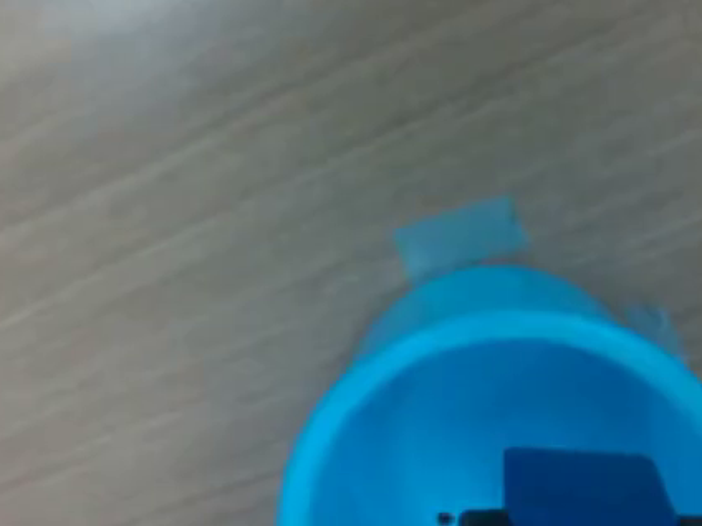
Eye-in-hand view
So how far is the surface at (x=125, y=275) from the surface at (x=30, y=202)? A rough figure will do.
Roughly 3 centimetres in a straight line.

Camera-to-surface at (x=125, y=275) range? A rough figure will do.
The surface at (x=125, y=275) sits about 28 centimetres away.

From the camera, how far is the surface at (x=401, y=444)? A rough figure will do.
Estimated at 29 centimetres.

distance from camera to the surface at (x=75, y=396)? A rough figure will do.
Its depth is about 29 centimetres.

